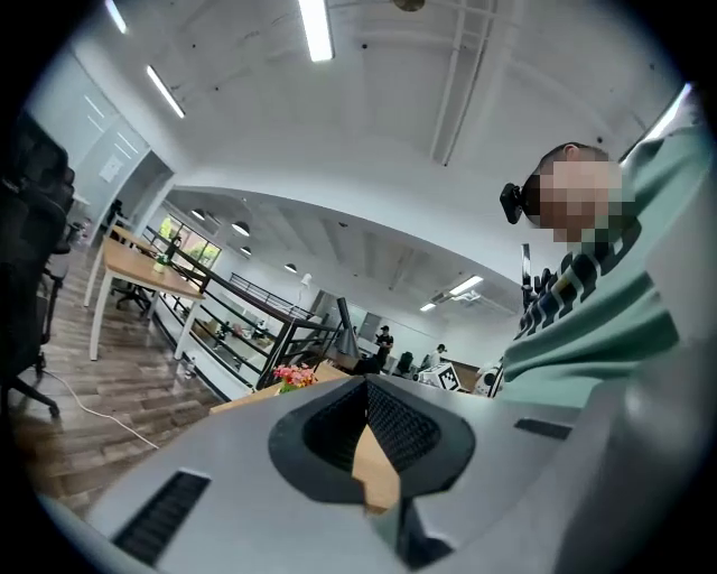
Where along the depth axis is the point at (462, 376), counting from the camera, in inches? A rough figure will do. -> 164 in
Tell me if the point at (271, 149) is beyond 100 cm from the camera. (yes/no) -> Yes
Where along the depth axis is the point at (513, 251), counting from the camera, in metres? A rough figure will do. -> 1.44 m
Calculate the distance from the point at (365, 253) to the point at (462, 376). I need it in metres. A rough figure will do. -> 4.82 m
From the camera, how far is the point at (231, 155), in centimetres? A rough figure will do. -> 239 cm
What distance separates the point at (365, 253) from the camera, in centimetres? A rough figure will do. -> 556 cm
